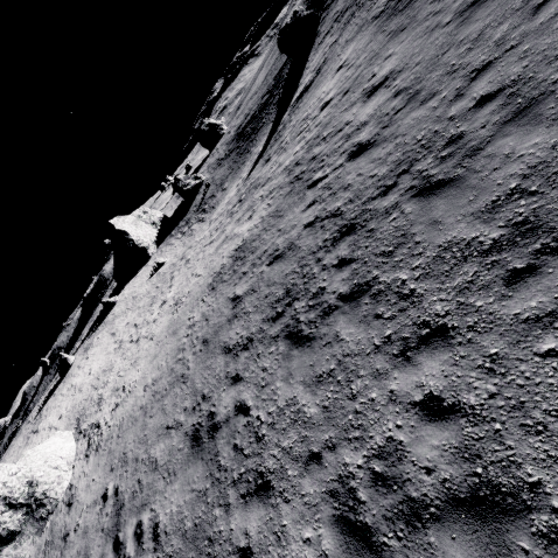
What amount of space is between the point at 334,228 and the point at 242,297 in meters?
4.45

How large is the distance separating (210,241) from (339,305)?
20320 mm

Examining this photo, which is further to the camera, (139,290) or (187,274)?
(139,290)

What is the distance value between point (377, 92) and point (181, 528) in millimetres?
13308

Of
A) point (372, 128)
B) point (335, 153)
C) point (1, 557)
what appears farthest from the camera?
point (1, 557)

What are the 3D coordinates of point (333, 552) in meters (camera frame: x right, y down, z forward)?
(0.70, 3.65, 5.14)

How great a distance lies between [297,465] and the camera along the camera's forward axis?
6.49 metres

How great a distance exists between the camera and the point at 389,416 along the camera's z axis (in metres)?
5.53

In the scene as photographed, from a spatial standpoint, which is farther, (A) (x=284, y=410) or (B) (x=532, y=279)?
(A) (x=284, y=410)

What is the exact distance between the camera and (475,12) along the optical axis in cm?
918

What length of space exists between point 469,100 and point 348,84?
30.5 feet

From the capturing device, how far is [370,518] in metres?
4.98

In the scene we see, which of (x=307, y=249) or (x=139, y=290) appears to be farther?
(x=139, y=290)

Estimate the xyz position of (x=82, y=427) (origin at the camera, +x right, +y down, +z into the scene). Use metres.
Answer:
(-11.26, 8.46, 20.72)

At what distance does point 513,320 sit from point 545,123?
3.24 m

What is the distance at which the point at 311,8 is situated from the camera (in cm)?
3777

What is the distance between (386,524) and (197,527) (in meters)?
4.83

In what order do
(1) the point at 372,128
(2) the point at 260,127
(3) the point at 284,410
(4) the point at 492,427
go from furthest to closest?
(2) the point at 260,127
(1) the point at 372,128
(3) the point at 284,410
(4) the point at 492,427

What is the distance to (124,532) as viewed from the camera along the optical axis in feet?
33.6

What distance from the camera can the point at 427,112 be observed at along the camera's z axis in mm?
8823

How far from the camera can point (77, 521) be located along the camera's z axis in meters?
13.3

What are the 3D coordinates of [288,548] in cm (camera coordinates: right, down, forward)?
(13, 404, 574)

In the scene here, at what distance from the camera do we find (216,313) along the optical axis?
14.2 metres
